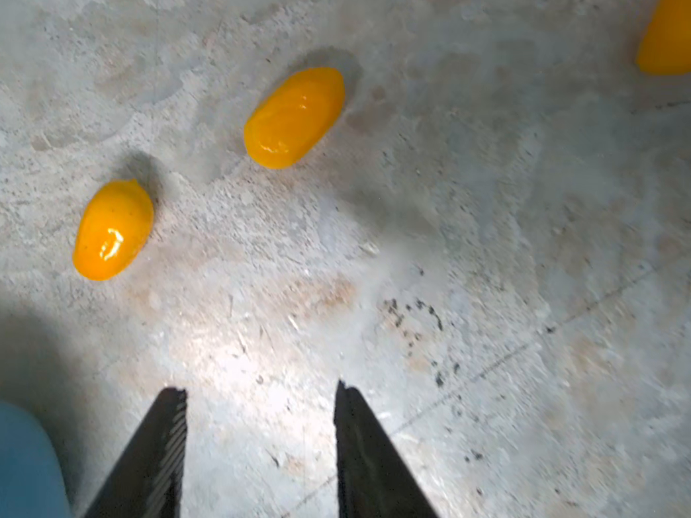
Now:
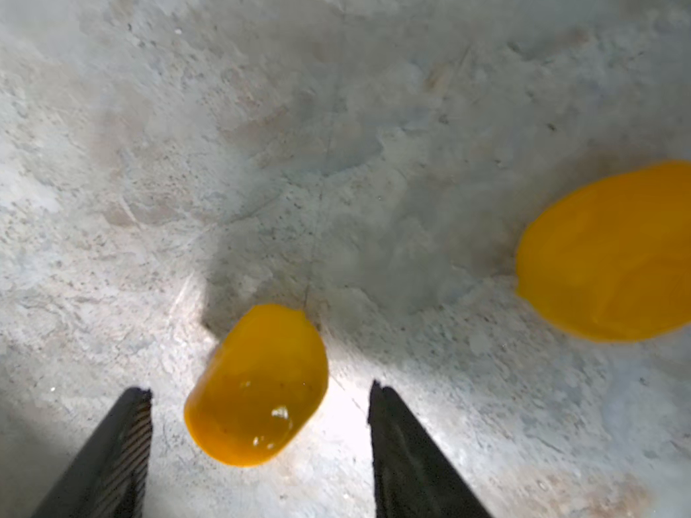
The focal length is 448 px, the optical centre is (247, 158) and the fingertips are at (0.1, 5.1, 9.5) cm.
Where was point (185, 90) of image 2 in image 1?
[76, 62]
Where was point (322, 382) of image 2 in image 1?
[150, 222]
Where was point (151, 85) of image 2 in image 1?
[57, 61]
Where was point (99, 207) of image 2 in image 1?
[29, 140]
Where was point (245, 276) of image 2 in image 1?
[113, 173]
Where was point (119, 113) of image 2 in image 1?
[40, 80]
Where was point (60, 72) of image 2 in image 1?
[7, 60]
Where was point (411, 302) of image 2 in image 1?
[207, 176]
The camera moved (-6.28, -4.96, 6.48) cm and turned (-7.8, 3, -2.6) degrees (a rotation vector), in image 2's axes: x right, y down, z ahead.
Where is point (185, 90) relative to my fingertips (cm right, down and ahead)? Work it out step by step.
In image 1: (76, 62)
Lens distortion: small
Without the rotation = (76, 62) rotated by (7.8, -3, 2.6) degrees = (47, -16)
Shift in x = 47 - 185 = -138 px
Pixels from centre = 47 - 247 = -200 px
Depth = (focal length · move right - pixels from centre · move ahead) / shift = (448 · (-6.28) - (-200) · 6.48) / (-138) = (-2813.44 - (-1296)) / (-138) = -1517.44 / (-138) = 11.0 cm
Right of the camera = (x - centre x) · depth / focal length = (185 - 247) · 11.0 / 448 = -1.5 cm
Down from the camera = (y - centre y) · depth / focal length = (90 - 158) · 11.0 / 448 = -1.7 cm
Offset = (right, down, depth) - fingertips = (-1.5, -1.7, 11.0) - (0.1, 5.1, 9.5) = (-1.6, -6.8, 1.5) cm
If I closed now, would that point be between the fingertips? no
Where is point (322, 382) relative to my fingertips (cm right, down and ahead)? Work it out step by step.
In image 1: (150, 222)
Lens distortion: small
Without the rotation = (150, 222) rotated by (7.8, -3, 2.6) degrees = (125, 156)
Shift in y = 156 - 382 = -226 px
Pixels from centre = 156 - 158 = -2 px
Depth = (focal length · move down - pixels from centre · move ahead) / shift = (448 · (-4.96) - (-2) · 6.48) / (-226) = (-2222.08 - (-12.96)) / (-226) = -2209.12 / (-226) = 9.8 cm
Right of the camera ≈ 1.6 cm
Down from the camera ≈ 4.6 cm
Offset = (right, down, depth) - fingertips = (1.6, 4.6, 9.8) - (0.1, 5.1, 9.5) = (1.5, -0.5, 0.3) cm
If I closed now, would that point be between the fingertips? yes
